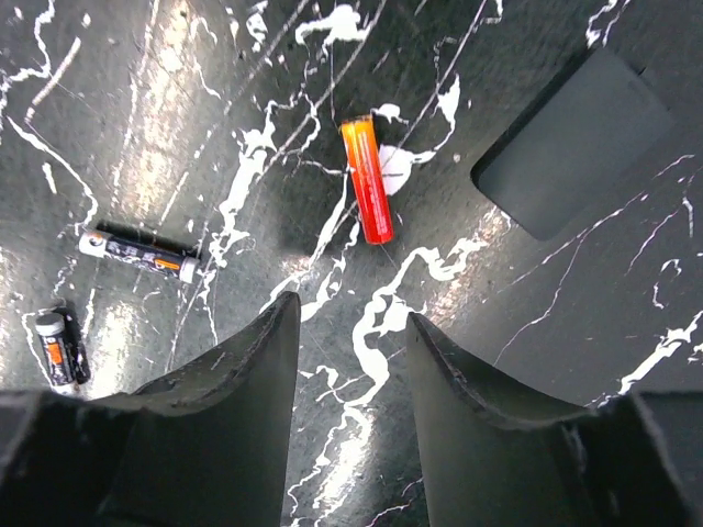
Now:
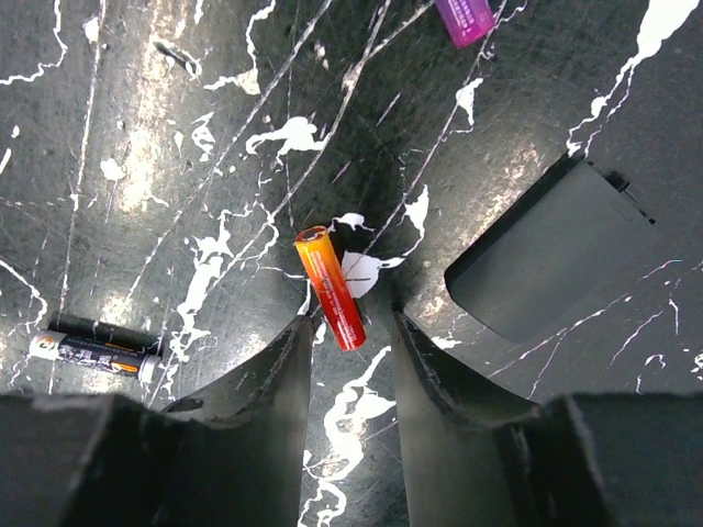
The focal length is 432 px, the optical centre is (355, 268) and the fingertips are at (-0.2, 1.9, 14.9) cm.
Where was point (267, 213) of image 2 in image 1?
[311, 104]
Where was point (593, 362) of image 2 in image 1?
[612, 268]
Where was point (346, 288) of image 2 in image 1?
[381, 182]
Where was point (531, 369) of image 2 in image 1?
[552, 275]
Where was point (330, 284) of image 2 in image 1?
[370, 169]
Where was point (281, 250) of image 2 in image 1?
[322, 144]
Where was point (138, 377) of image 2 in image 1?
[180, 275]
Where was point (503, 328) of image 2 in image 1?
[529, 222]
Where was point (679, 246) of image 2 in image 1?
[692, 140]
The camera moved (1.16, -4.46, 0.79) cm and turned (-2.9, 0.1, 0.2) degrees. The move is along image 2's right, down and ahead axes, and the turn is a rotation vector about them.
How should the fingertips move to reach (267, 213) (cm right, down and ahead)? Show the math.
In image 1: (311, 104)
Lens distortion: small
With the camera's turn undone = (311, 104) rotated by (2.9, -0.1, -0.2) degrees = (309, 79)
Disparity in y = 79 − 213 = -134 px
Pixels from centre = 79 − 268 = -189 px
Depth = (focal length × move down − pixels from centre × move ahead) ÷ disparity = (432 × (-4.46) − (-189) × 0.79) ÷ (-134) = (-1926.72 − (-149.31)) ÷ (-134) = -1777.41 ÷ (-134) = 13.3 cm
Right of the camera = (x − centre x) × depth ÷ focal length = (267 − 355) × 13.3 ÷ 432 = -2.7 cm
Down from the camera = (y − centre y) × depth ÷ focal length = (213 − 268) × 13.3 ÷ 432 = -1.7 cm
From the fingertips = (right, down, depth) − fingertips = (-2.7, -1.7, 13.3) − (-0.2, 1.9, 14.9) = (-2.5, -3.6, -1.6) cm
If I closed now, would that point be between the fingertips? no
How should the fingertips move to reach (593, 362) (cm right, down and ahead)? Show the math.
In image 1: (612, 268)
Lens distortion: small
With the camera's turn undone = (612, 268) rotated by (2.9, -0.1, -0.2) degrees = (611, 245)
Disparity in y = 245 − 362 = -117 px
Pixels from centre = 245 − 268 = -23 px
Depth = (focal length × move down − pixels from centre × move ahead) ÷ disparity = (432 × (-4.46) − (-23) × 0.79) ÷ (-117) = (-1926.72 − (-18.17)) ÷ (-117) = -1908.55 ÷ (-117) = 16.3 cm
Right of the camera = (x − centre x) × depth ÷ focal length = (593 − 355) × 16.3 ÷ 432 = 9.0 cm
Down from the camera = (y − centre y) × depth ÷ focal length = (362 − 268) × 16.3 ÷ 432 = 3.5 cm
From the fingertips = (right, down, depth) − fingertips = (9.0, 3.5, 16.3) − (-0.2, 1.9, 14.9) = (9.2, 1.6, 1.4) cm
If I closed now, would that point be between the fingertips? no
